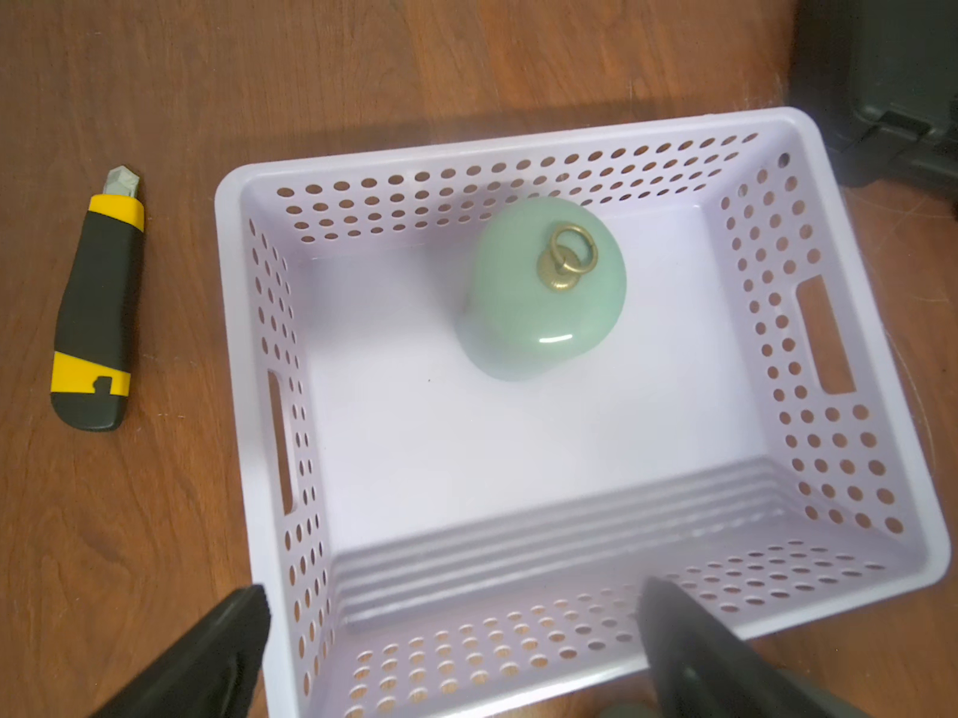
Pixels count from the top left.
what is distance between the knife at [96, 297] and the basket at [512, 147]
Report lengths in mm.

Best guess: 264 mm.

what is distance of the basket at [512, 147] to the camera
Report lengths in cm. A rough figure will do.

Approximately 22 cm.

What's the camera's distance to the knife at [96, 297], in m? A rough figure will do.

The depth is 0.25 m.

